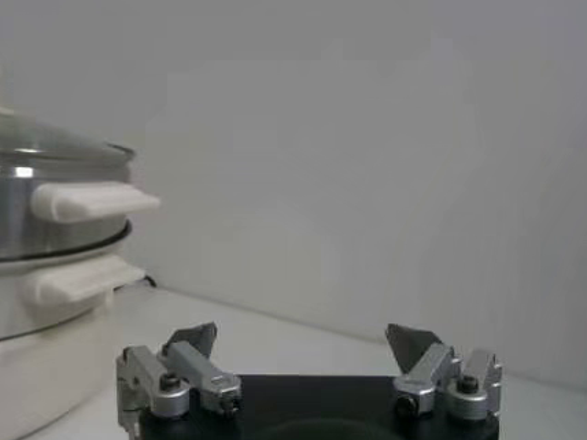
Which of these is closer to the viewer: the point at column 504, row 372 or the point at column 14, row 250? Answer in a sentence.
Comparing how far the point at column 504, row 372 and the point at column 14, row 250 are from the camera, the nearer is the point at column 14, row 250.
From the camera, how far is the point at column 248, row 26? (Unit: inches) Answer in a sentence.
The point at column 248, row 26 has a depth from the camera of 24.2 in.
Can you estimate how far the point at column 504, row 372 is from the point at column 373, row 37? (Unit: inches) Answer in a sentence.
As the crow flies, the point at column 373, row 37 to the point at column 504, row 372 is 17.9 in.
